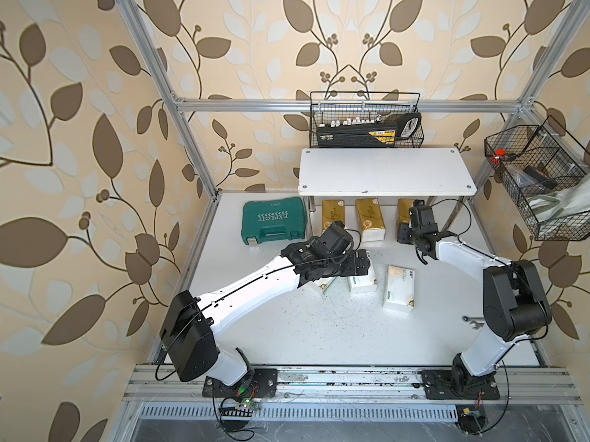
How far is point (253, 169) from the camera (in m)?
1.170
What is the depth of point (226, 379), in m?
0.601
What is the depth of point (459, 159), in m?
0.837
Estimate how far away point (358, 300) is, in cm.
91.4
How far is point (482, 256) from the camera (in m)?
0.562
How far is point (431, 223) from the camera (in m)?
0.754
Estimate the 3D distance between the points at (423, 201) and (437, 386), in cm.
53.1
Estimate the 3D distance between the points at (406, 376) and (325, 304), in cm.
31.2
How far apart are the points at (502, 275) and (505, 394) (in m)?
0.486
